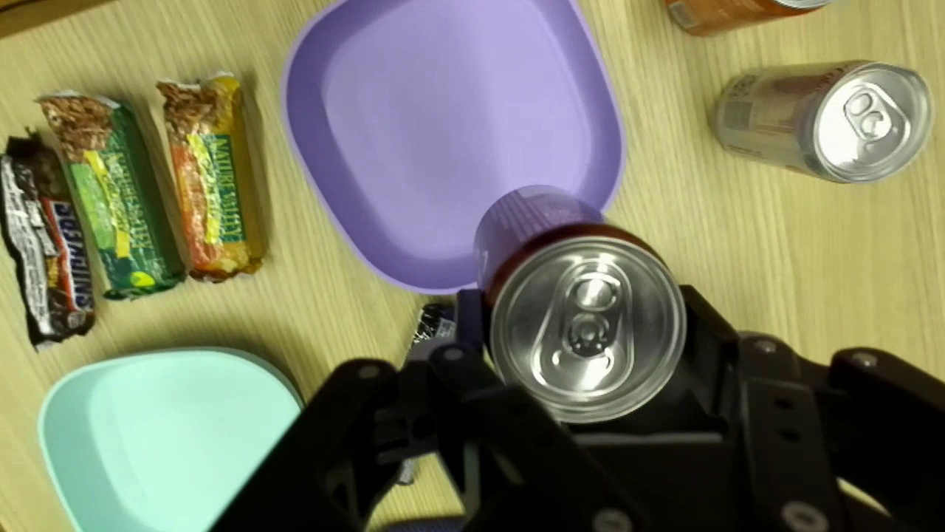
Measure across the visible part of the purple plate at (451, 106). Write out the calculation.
Physical size ~ 18.3 cm
Edge pixels: (318, 193), (591, 38)
Apparent size = sqrt((591 - 318)**2 + (193 - 38)**2) = 314 px
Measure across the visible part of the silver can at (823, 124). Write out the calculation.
Physical size ~ 5.3 cm
Edge pixels: (823, 64), (823, 178)
Apparent size = 178 - 64 = 114 px
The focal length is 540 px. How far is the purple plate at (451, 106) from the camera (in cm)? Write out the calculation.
Depth = focal length * physical size / apparent size = 540 * 18.3 / 314 = 31.5 cm
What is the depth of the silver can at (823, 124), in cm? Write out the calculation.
Depth = focal length * physical size / apparent size = 540 * 5.3 / 114 = 25.1 cm
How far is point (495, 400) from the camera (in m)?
0.10
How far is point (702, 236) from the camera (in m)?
0.37
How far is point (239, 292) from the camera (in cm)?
37.5
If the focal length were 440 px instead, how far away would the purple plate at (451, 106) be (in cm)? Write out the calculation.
Depth = focal length * physical size / apparent size = 440 * 18.3 / 314 = 25.6 cm
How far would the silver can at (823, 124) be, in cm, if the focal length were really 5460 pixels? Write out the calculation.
Depth = focal length * physical size / apparent size = 5460 * 5.3 / 114 = 253.8 cm
